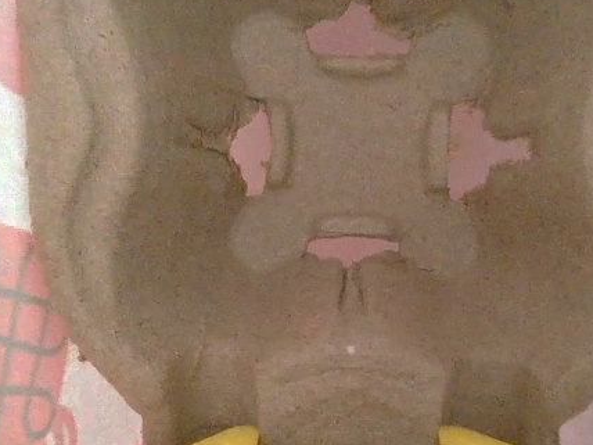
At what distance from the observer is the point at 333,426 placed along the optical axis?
0.087m

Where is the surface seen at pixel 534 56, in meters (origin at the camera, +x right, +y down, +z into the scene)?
(0.045, -0.032, 0.101)

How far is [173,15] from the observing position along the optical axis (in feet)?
0.325

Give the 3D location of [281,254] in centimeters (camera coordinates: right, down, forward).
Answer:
(-0.3, 0.7, 12.2)

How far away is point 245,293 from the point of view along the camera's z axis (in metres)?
0.111

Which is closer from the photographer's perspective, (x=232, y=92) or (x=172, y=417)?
(x=172, y=417)

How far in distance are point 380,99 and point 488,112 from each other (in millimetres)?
23

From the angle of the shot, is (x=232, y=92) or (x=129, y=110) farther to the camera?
(x=232, y=92)

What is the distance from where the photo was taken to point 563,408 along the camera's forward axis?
3.34 inches

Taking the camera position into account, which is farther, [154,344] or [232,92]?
[232,92]

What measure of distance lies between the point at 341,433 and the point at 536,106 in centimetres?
6.9

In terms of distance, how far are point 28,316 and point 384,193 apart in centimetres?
7.4

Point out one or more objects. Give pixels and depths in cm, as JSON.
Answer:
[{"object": "brown pulp cup carrier", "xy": [353, 179], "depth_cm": 12.2}]

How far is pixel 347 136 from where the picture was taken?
0.121 m

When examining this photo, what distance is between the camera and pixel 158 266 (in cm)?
10.1

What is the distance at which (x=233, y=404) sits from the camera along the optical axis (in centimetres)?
9.4

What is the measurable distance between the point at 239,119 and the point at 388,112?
33 mm

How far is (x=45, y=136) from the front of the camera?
0.282 feet
